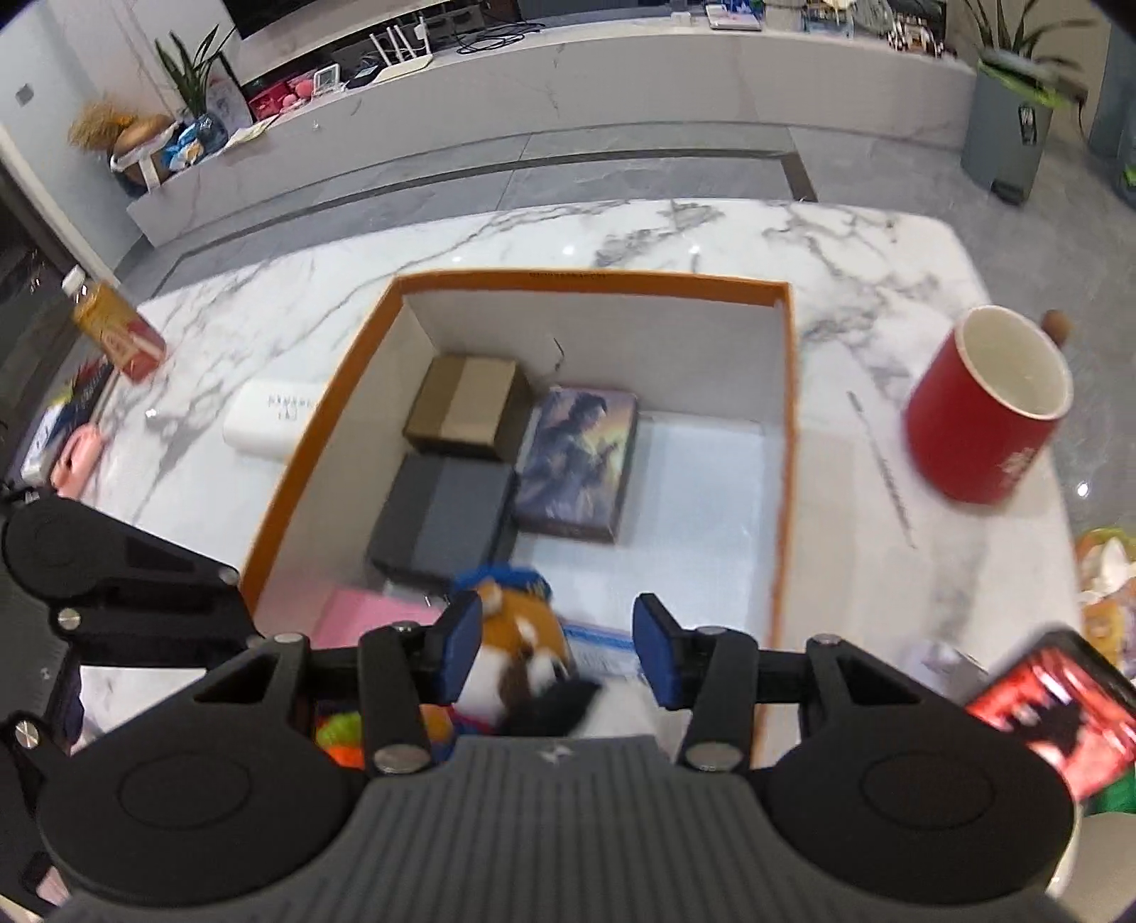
Estimate the true distance between the red mug at (992, 398) and the small brown box at (471, 408). Use cm. No need to be exact.
~28 cm.
Looking at the picture, what's the actual width of the small brown box in cm? No need to be exact.
~7 cm.
Okay, the red mug versus the small brown box: which one's closer to the camera?
The red mug.
